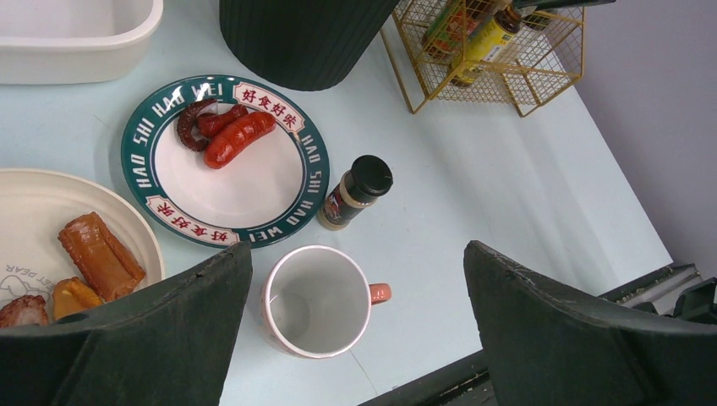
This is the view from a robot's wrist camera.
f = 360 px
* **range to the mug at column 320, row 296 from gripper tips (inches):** 7.7
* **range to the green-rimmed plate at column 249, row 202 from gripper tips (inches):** 9.9
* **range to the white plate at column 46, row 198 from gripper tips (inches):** 11.6
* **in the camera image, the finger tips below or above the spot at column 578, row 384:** above
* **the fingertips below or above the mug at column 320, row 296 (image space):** above
